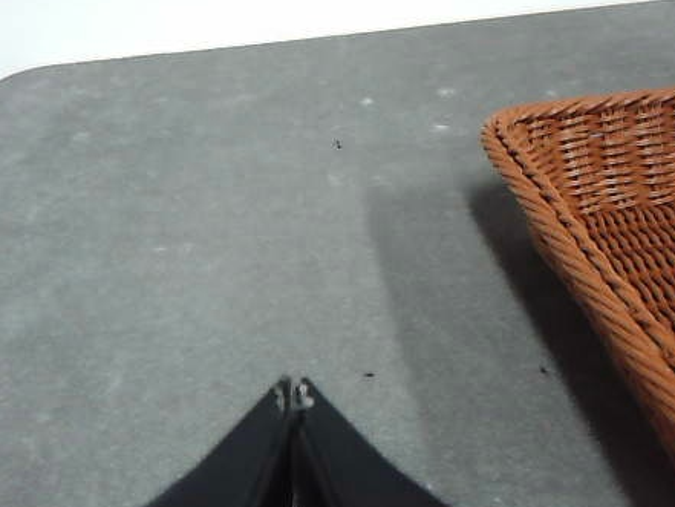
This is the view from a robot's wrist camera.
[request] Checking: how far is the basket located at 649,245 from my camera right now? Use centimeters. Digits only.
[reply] 35.6
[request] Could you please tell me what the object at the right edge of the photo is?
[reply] It is a woven basket, only partly in view.
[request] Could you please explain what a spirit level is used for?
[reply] A spirit level is used to check whether a surface is perfectly horizontal or vertical.
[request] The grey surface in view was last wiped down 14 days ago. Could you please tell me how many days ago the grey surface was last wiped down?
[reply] It was last wiped down 14 days ago.
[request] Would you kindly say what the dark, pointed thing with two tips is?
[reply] The gripper's fingers
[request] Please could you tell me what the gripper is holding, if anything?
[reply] The gripper does not appear to be holding anything.
